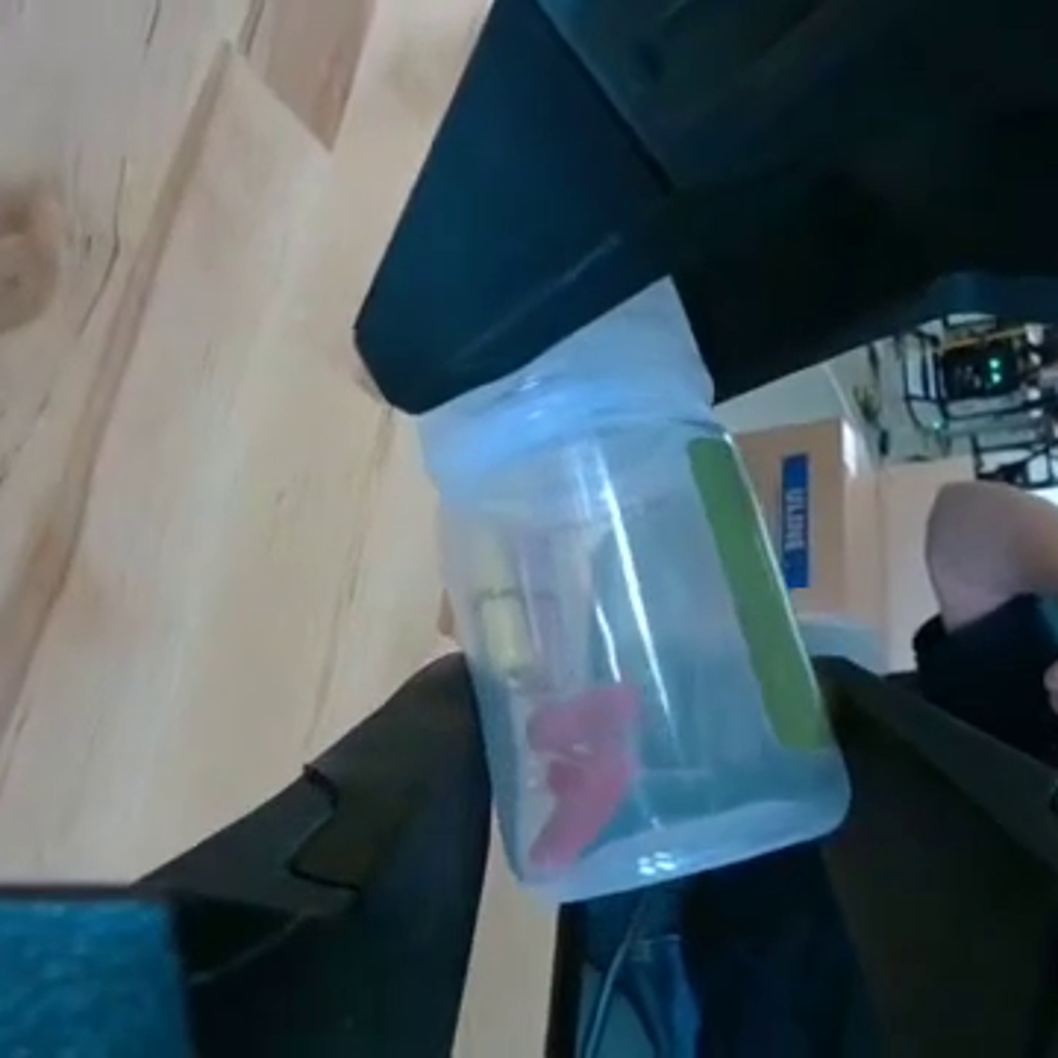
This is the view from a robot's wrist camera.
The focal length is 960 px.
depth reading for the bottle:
0.085 meters.
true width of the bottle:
0.032 meters.
